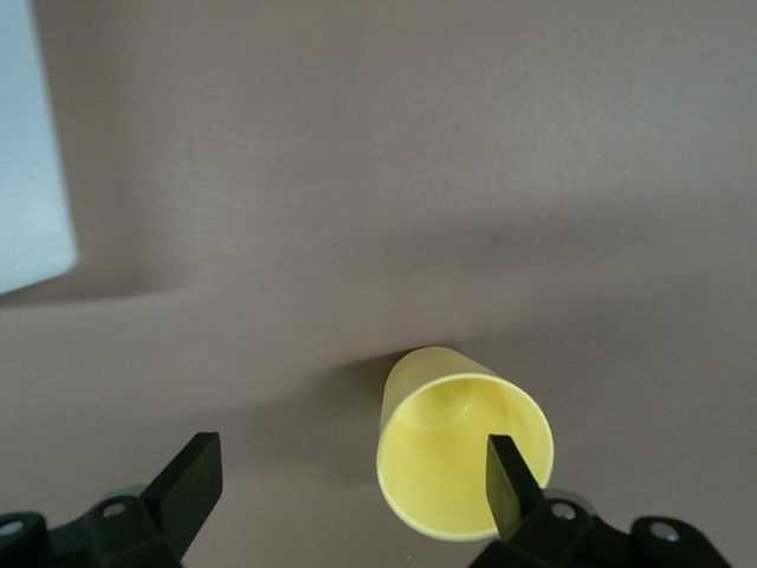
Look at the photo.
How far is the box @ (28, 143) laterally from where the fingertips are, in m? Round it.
left: 0.18m

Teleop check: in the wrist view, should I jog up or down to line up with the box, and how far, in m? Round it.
up: 0.13m

